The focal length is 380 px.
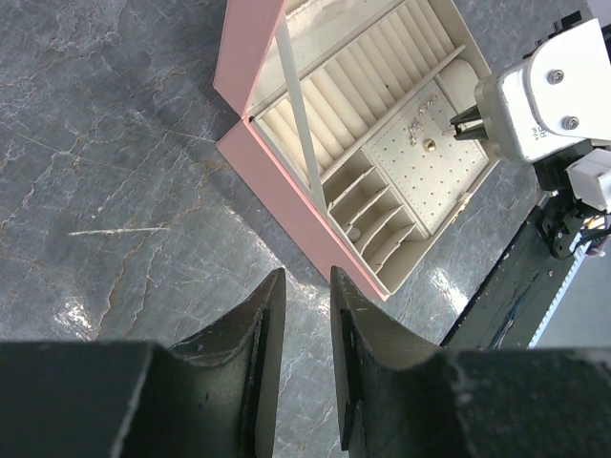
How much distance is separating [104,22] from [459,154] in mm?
306

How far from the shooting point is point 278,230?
336 mm

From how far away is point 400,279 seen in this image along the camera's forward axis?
0.959 ft

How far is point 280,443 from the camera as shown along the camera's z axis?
0.332 m

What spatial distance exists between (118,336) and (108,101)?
175mm

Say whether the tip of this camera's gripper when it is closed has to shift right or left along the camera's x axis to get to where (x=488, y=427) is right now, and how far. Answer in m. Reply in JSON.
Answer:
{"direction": "right", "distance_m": 0.016}

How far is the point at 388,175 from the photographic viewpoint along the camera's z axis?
296 millimetres

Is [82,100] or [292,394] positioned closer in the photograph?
[82,100]

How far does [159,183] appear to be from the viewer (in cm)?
29.1

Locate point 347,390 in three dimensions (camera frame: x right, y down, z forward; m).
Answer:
(0.009, 0.042, 0.098)

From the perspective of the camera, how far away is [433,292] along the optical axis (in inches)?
16.55

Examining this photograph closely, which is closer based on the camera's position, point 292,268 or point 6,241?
point 6,241

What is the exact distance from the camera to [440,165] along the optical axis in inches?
12.72

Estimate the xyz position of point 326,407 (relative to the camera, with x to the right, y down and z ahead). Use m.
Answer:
(0.015, 0.169, 0.355)

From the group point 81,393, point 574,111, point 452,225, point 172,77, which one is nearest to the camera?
point 81,393

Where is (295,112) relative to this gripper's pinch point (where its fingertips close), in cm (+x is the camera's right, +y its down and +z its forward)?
(-0.6, -8.1, 4.8)

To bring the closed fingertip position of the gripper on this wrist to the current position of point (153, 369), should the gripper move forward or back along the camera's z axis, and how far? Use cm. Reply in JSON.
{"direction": "back", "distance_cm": 11.2}

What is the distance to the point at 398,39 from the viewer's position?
0.316m

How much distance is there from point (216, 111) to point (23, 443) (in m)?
0.312

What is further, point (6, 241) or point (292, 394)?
point (292, 394)

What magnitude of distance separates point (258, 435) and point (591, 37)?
7.19 inches

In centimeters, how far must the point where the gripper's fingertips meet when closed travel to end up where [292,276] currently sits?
19.4

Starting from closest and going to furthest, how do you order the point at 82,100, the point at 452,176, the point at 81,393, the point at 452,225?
1. the point at 81,393
2. the point at 82,100
3. the point at 452,176
4. the point at 452,225

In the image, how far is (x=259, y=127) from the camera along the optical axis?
0.800 ft

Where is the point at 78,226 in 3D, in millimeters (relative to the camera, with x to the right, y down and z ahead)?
(-166, -3, 266)

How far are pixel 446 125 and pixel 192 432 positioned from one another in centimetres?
33.3

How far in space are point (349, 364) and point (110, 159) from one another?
0.257m
